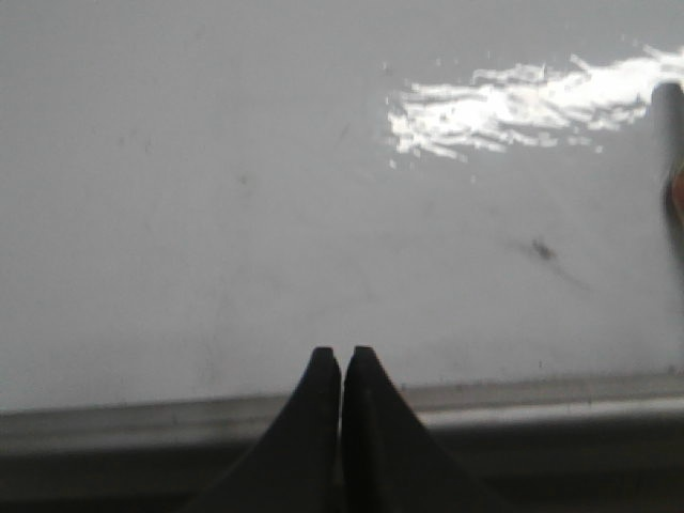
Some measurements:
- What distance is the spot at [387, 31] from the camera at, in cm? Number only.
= 26.6
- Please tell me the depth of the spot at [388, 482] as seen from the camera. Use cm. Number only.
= 6.7
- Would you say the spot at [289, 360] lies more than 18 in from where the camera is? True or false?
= false
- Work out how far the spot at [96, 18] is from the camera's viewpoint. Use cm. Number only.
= 28.6
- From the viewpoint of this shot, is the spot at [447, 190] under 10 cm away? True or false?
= false
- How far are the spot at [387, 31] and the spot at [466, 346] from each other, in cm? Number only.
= 15.8
